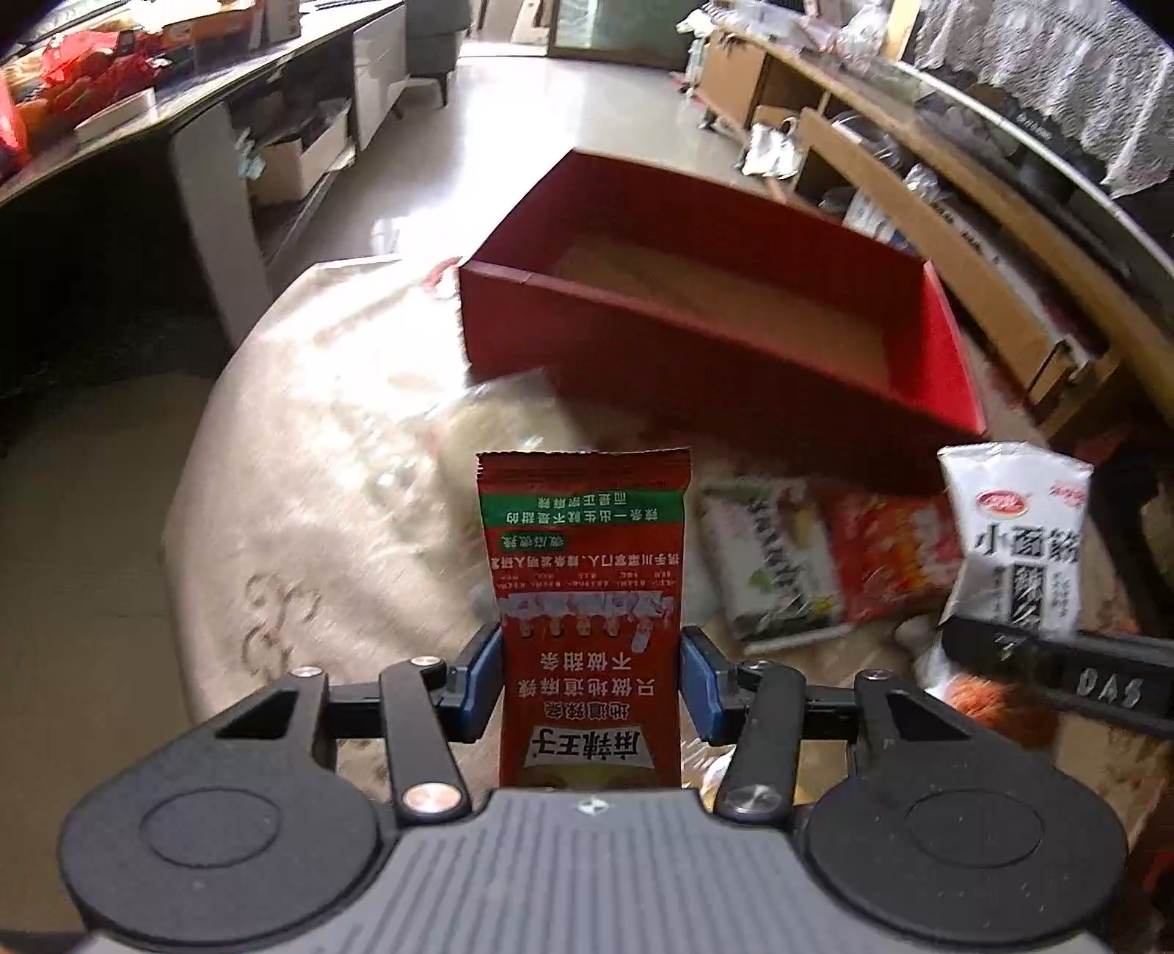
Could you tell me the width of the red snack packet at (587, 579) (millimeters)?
Around 42 mm across.

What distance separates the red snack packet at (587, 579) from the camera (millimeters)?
It's roughly 124 mm from the lens.

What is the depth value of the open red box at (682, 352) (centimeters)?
About 24.2 cm from the camera.

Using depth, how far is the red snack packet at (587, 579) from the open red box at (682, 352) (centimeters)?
Looks like 15.4 cm.

